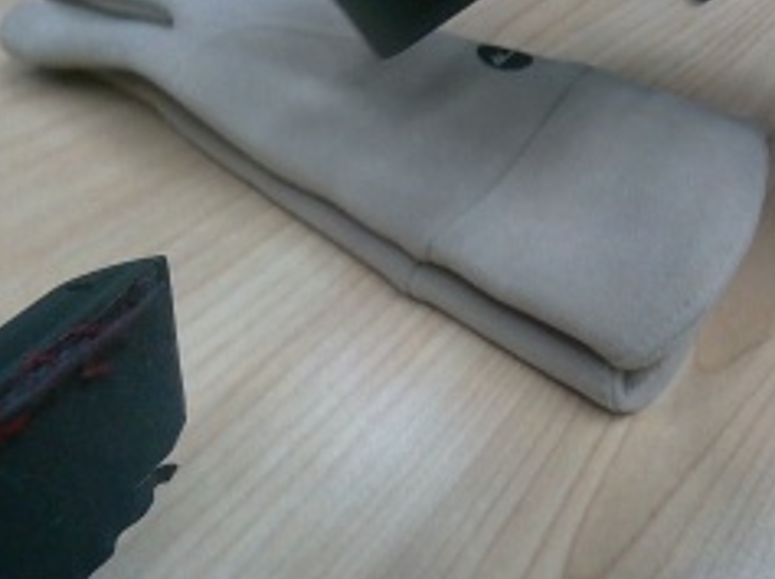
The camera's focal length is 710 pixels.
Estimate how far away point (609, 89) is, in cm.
18.2
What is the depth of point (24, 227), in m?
0.19
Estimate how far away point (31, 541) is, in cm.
6.1
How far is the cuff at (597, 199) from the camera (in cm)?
16.5
